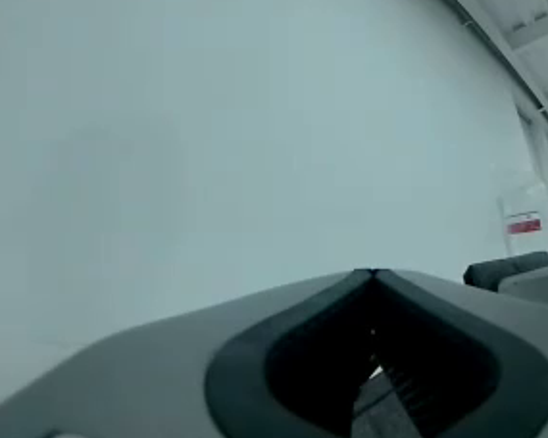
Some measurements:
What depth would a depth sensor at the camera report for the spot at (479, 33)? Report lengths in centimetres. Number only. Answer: 162.7
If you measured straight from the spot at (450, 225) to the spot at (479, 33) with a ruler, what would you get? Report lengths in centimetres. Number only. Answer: 194.1
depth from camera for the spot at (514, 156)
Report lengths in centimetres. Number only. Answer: 158.6
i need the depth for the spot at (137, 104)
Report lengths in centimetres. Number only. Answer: 49.6
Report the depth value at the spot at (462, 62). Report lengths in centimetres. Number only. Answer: 134.9
